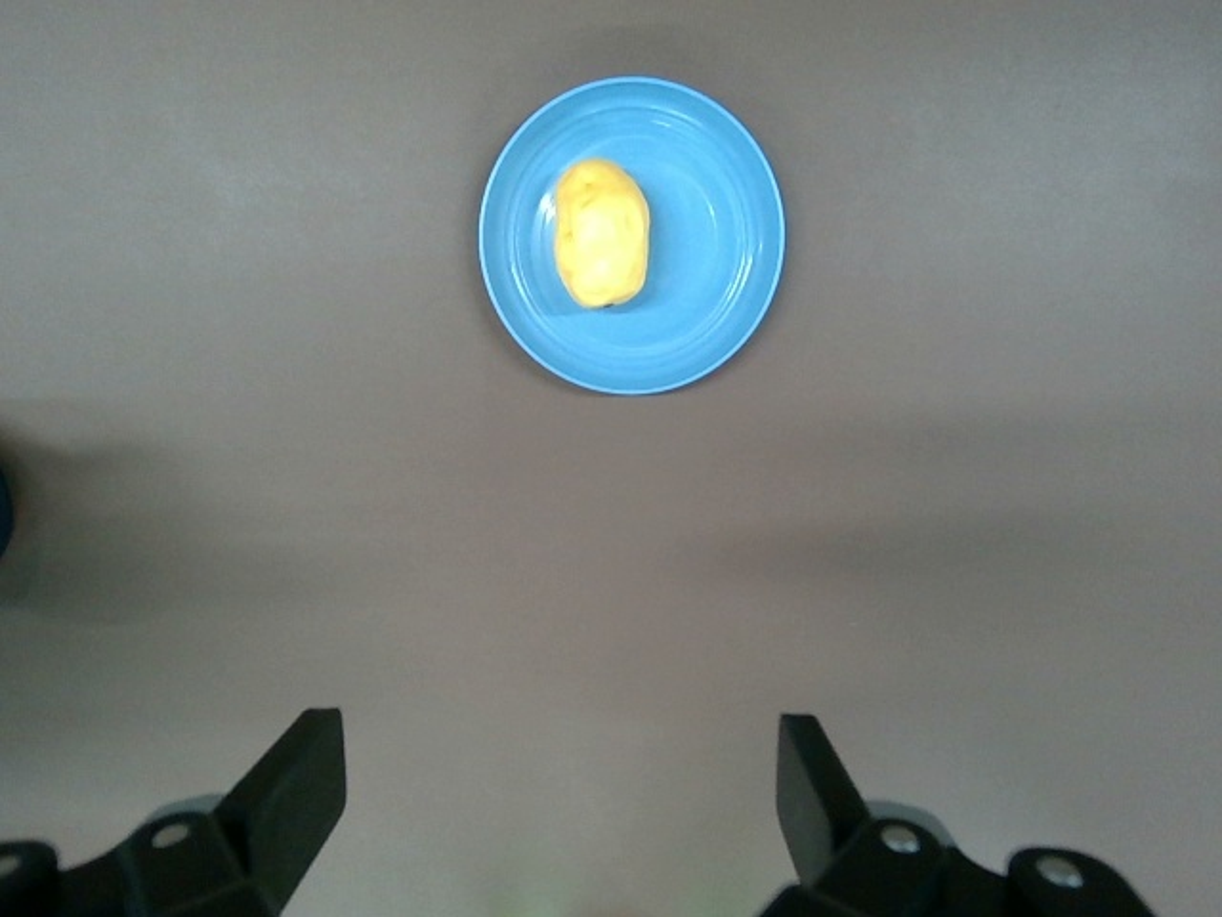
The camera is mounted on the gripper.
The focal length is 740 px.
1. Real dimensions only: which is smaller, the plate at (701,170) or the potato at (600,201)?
potato
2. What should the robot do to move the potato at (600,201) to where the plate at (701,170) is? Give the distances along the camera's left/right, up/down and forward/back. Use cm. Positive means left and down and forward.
[-6.6, -3.3, 3.7]
